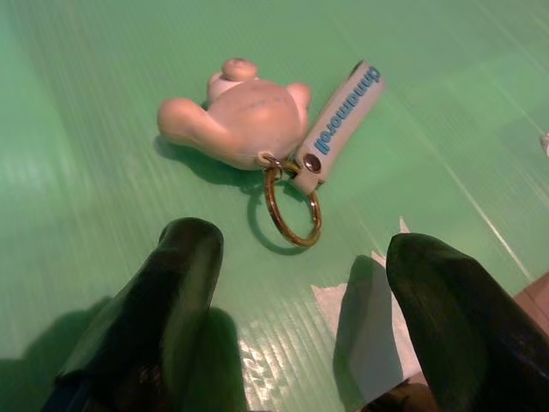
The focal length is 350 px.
the tag width across - 14 millimeters.
